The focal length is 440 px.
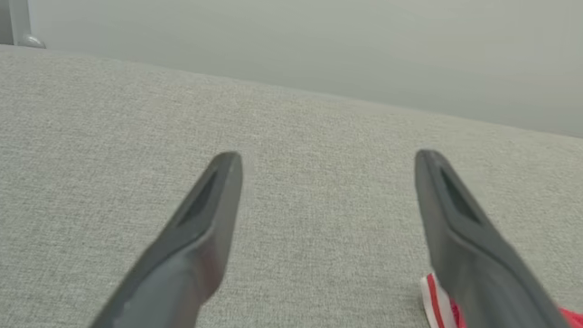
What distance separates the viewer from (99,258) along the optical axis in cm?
24.4

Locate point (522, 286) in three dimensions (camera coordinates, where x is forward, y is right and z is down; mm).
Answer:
(68, 36, 19)

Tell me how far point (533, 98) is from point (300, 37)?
397 millimetres

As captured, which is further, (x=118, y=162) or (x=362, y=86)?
(x=362, y=86)

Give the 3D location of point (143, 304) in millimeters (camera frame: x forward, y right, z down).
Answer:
(70, -23, 21)

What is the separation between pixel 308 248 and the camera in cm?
27.4

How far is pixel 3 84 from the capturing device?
0.37 m

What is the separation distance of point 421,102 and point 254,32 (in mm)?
295

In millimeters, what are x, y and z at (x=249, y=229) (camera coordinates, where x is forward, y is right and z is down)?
(277, -26, 40)

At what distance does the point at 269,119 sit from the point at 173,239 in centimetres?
31.4

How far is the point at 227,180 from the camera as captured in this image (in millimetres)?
94

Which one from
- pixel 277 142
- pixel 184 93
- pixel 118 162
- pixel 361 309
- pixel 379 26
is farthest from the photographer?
pixel 379 26

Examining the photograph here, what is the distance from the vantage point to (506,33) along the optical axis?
0.64 metres

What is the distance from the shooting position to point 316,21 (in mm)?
653

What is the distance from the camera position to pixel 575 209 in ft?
1.19

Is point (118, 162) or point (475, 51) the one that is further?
point (475, 51)

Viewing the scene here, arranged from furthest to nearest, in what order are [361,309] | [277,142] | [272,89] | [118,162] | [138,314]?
[272,89] → [277,142] → [118,162] → [361,309] → [138,314]

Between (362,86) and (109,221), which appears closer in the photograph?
(109,221)

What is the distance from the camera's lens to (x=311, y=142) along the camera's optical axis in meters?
0.37

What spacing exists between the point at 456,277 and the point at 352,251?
0.20 meters

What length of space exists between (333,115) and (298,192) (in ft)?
0.44

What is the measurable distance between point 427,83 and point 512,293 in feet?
2.22

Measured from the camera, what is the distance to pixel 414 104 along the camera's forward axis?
2.378 ft
